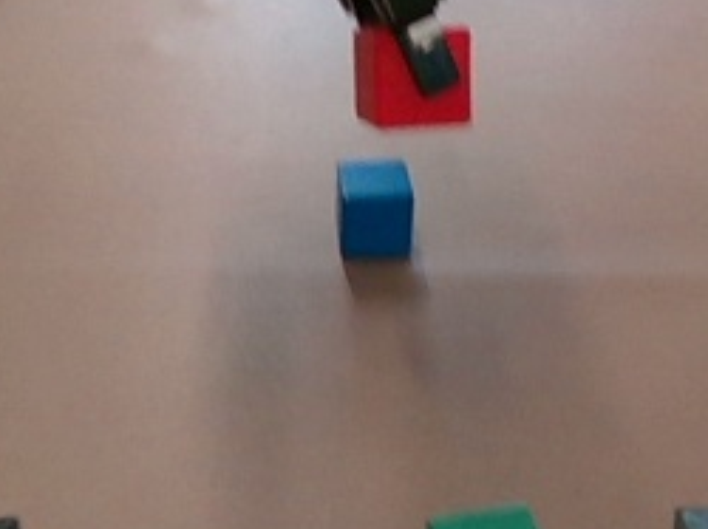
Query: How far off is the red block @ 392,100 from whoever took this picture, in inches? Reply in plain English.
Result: From where the picture was taken, the red block @ 392,100 is about 24.3 in away.
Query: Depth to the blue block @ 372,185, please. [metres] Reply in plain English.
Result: The distance from the camera to the blue block @ 372,185 is 0.765 m.
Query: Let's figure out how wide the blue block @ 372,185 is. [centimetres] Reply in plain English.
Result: To grasp the blue block @ 372,185, the gripper must open about 5.1 cm.
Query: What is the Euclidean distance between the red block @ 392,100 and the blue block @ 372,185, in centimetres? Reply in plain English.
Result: The red block @ 392,100 and the blue block @ 372,185 sit about 15.9 cm from each other.
